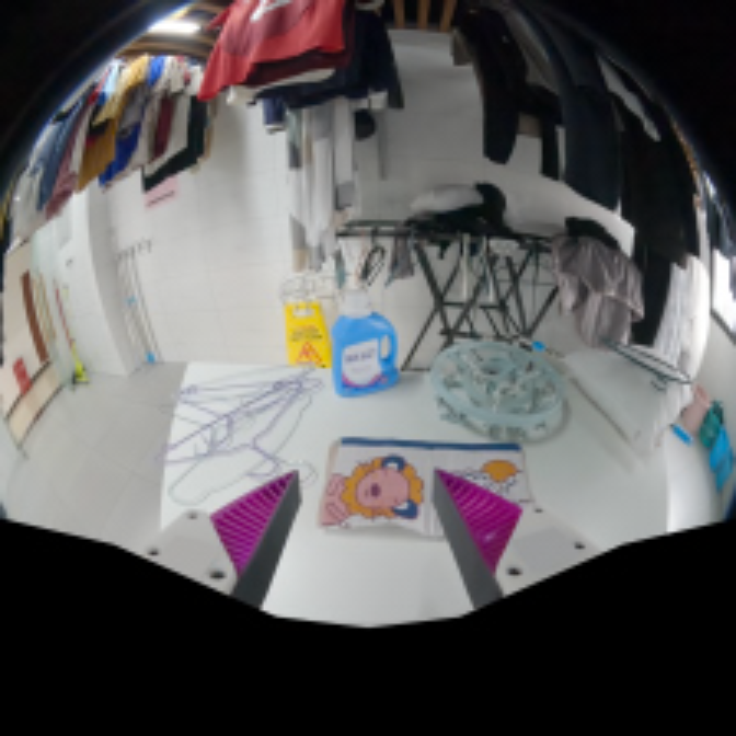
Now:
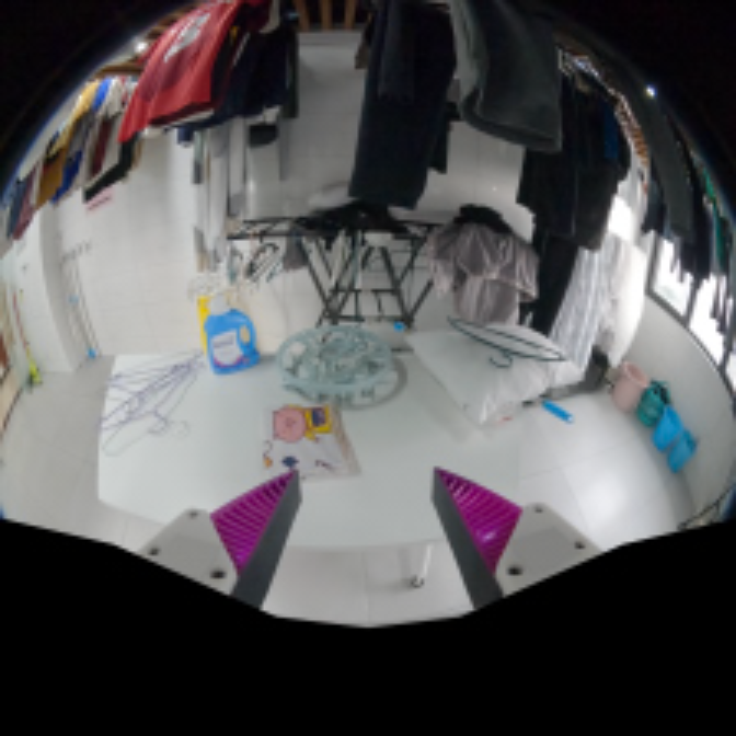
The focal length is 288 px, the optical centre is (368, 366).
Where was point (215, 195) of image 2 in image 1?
[319, 182]
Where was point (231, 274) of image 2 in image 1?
[339, 276]
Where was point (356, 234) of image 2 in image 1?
[480, 241]
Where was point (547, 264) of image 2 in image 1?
[648, 282]
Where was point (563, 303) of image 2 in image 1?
[661, 323]
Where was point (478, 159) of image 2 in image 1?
hidden
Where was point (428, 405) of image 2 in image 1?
[597, 436]
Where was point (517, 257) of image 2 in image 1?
[628, 274]
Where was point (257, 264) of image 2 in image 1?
[372, 265]
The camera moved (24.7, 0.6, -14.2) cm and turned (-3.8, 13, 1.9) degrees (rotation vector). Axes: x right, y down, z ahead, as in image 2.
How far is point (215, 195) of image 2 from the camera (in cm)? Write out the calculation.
Match in image 1: (319, 182)
Lens distortion: too large to triangulate
Depth by eye ≈ 87.6 cm
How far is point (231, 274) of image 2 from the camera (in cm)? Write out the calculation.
Match in image 1: (339, 276)
Lens distortion: too large to triangulate
Depth by eye ≈ 110.0 cm
